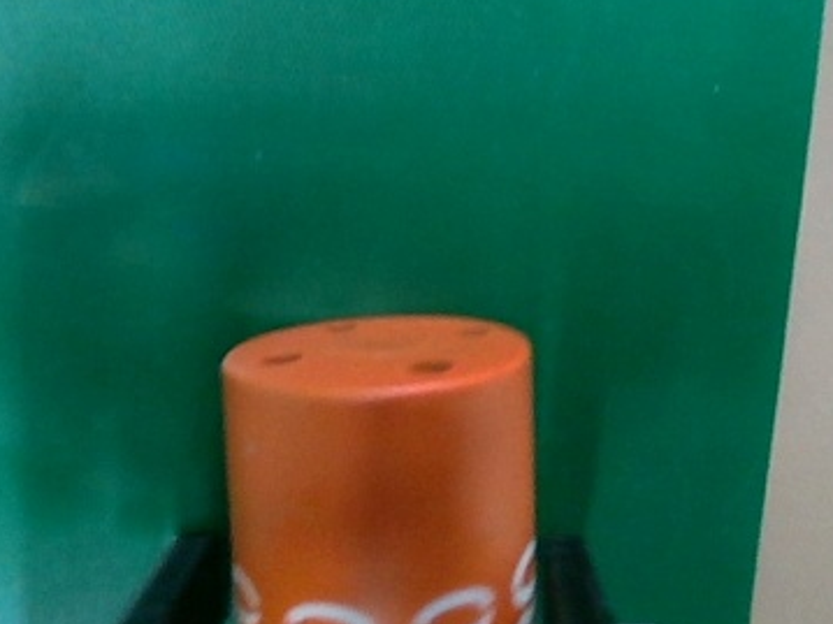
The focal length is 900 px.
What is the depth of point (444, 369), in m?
0.122
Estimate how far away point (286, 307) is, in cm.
14.6
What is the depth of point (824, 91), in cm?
23.6
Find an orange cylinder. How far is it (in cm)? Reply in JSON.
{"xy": [377, 432], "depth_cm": 11.6}
